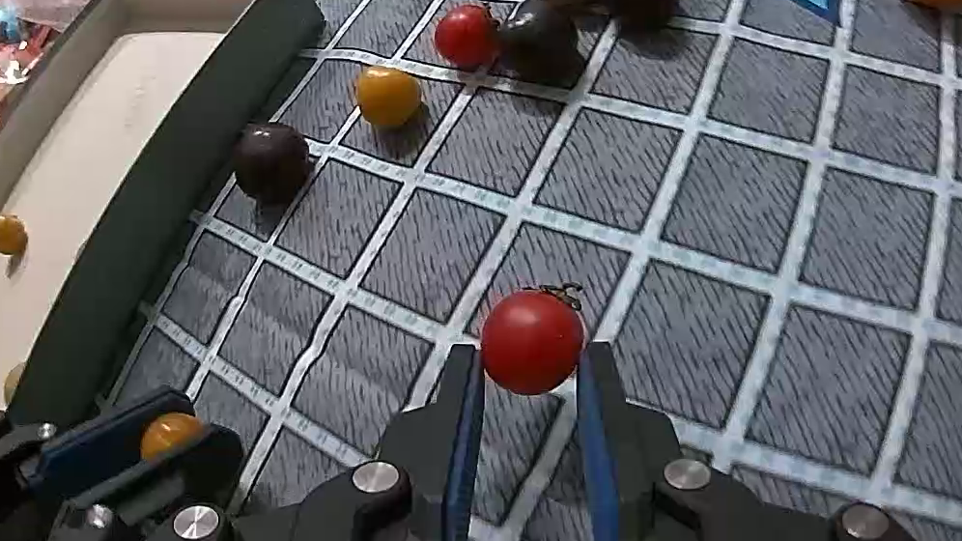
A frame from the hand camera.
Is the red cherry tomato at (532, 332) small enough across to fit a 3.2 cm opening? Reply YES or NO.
YES

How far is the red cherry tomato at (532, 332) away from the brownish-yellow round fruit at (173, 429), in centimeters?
~10.8 cm

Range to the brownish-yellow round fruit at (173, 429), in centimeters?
Roughly 13.7 cm from the viewpoint.

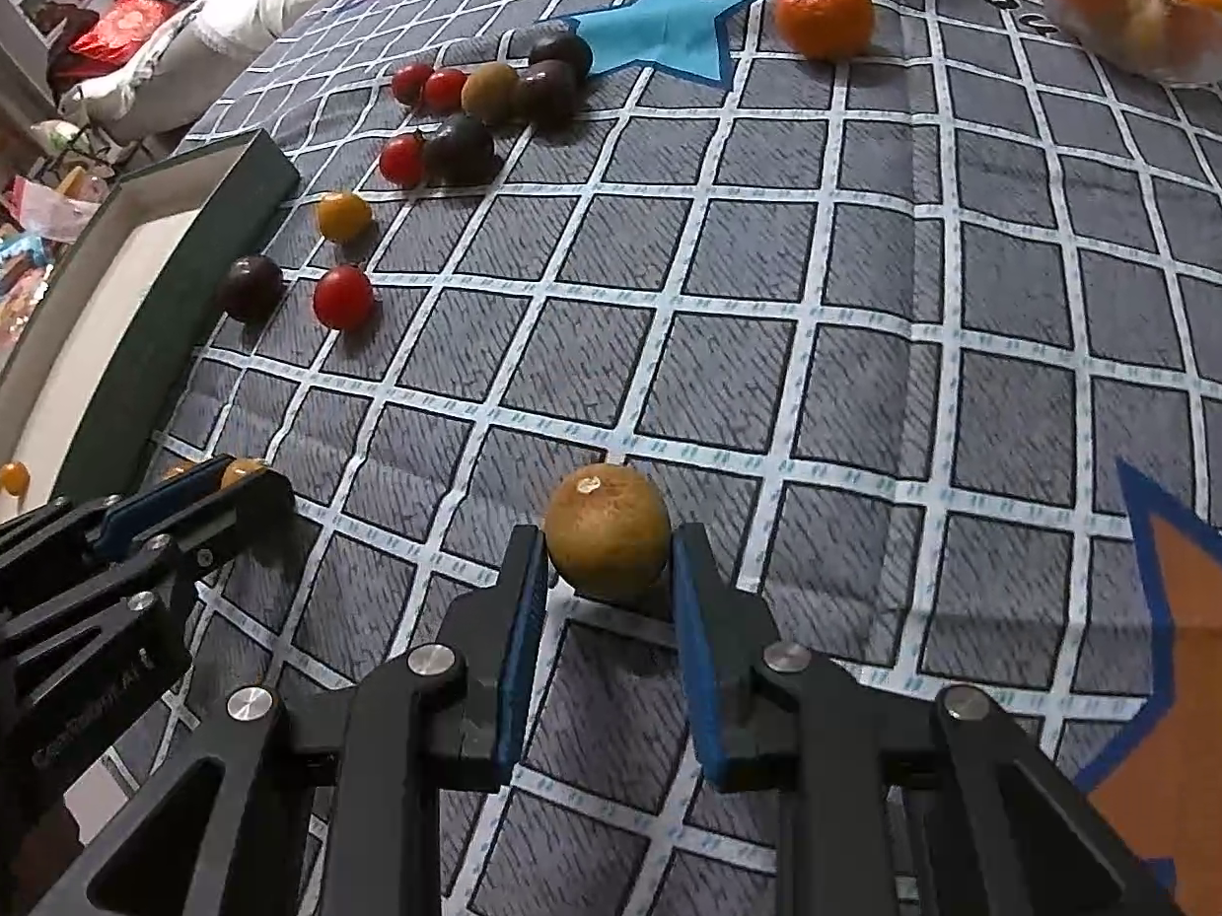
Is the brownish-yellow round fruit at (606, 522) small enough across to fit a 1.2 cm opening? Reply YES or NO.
NO

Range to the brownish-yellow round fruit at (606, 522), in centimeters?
Roughly 11.1 cm from the viewpoint.

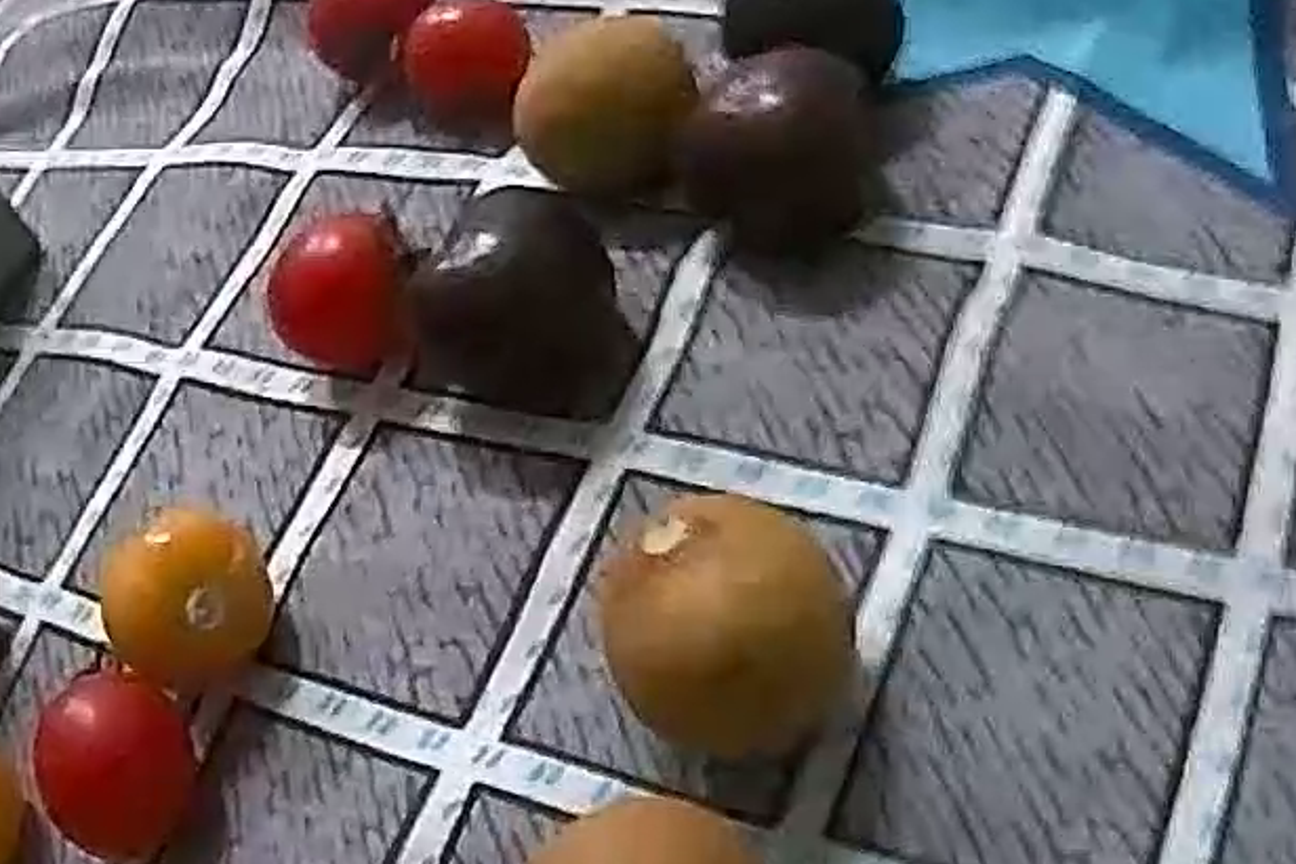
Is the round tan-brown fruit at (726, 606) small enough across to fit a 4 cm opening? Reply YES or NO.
YES

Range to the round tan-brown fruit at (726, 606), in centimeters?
Roughly 12.3 cm from the viewpoint.

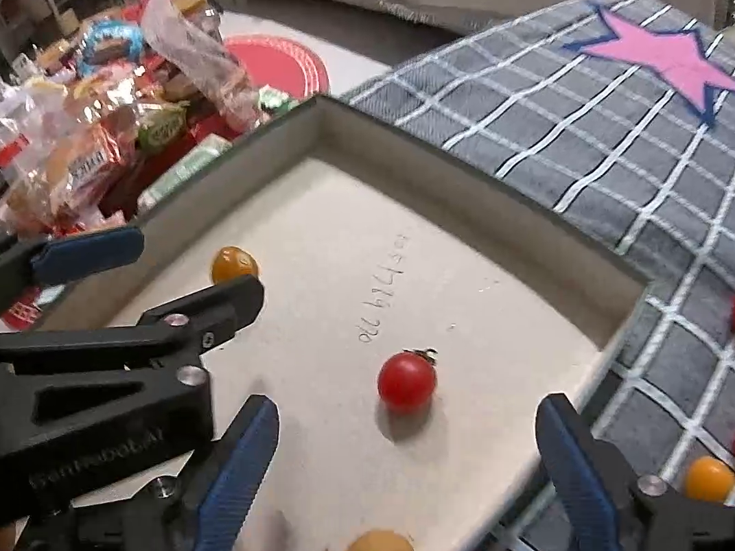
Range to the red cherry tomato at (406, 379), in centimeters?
Roughly 15.0 cm from the viewpoint.

